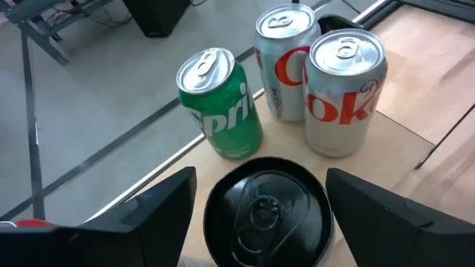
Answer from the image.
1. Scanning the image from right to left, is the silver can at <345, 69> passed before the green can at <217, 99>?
yes
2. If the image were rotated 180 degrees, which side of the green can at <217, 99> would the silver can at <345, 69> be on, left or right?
left
